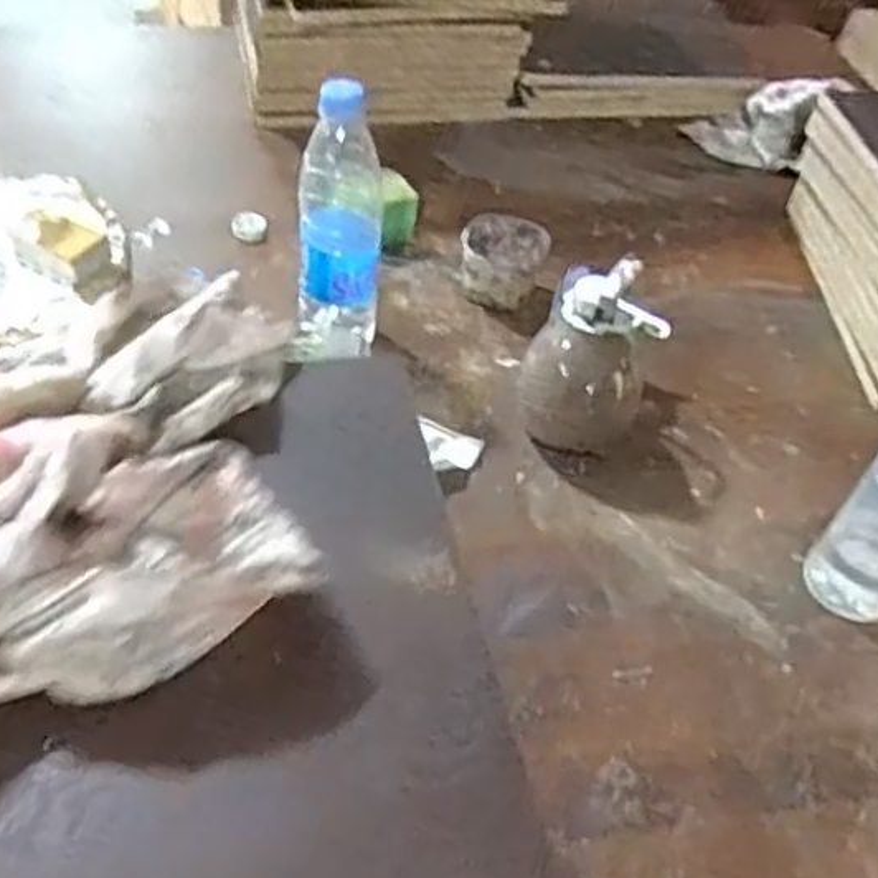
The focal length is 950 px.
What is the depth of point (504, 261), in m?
0.83
